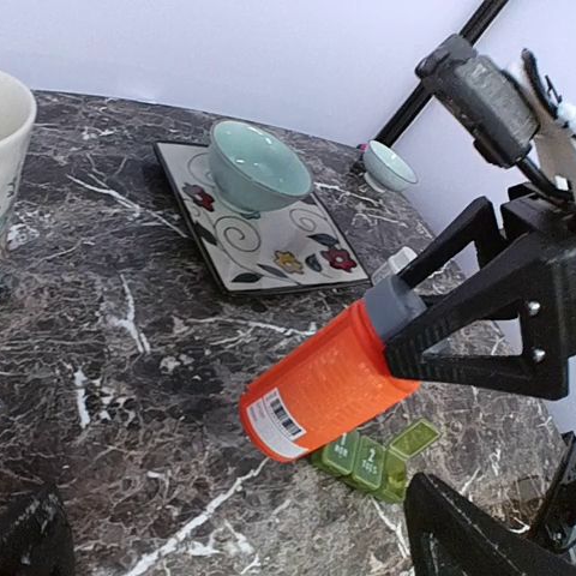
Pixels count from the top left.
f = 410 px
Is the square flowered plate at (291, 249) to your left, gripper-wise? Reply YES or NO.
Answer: NO
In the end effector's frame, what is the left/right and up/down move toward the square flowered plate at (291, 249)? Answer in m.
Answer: right: 0.059 meters, then down: 0.049 meters
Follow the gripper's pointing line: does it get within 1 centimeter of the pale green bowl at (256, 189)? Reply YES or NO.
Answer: NO
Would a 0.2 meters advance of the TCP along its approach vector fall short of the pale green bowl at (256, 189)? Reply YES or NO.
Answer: YES
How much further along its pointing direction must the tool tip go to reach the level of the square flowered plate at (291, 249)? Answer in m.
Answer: 0.350 meters
